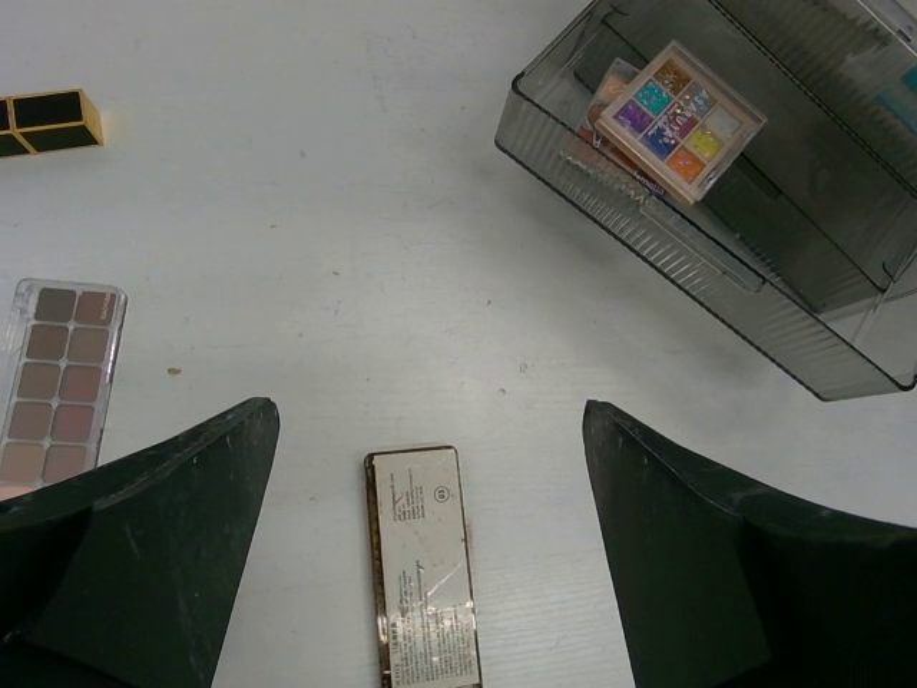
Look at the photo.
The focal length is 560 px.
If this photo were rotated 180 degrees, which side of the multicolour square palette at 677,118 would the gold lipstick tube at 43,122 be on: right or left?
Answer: Right
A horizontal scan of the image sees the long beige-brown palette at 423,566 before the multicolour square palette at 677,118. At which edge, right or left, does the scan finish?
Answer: Right
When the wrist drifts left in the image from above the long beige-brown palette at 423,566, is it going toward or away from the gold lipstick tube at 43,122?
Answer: Toward
